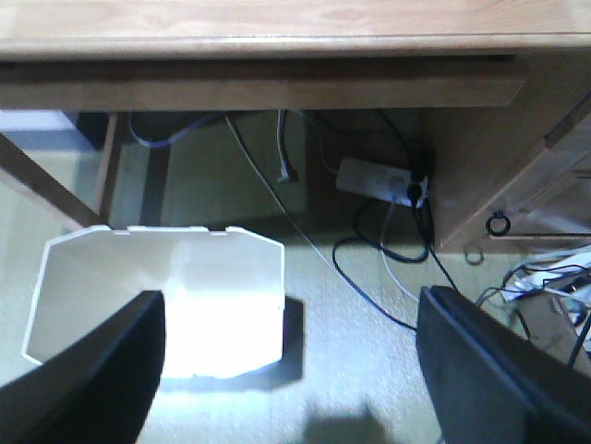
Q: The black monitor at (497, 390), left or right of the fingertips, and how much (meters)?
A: right: 0.034
